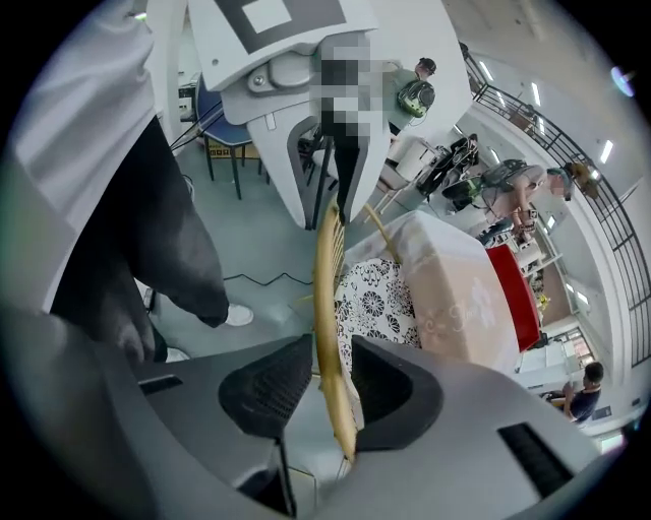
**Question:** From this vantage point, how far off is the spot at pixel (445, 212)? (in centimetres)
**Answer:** About 258.3 centimetres.

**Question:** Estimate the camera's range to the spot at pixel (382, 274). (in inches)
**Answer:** About 18.5 inches.

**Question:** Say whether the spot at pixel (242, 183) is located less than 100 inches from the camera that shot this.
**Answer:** Yep.

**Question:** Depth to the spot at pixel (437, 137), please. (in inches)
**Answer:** About 82.4 inches.

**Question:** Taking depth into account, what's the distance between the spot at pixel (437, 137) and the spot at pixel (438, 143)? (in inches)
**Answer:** About 5.8 inches.

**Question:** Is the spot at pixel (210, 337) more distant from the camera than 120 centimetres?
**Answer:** Nope.

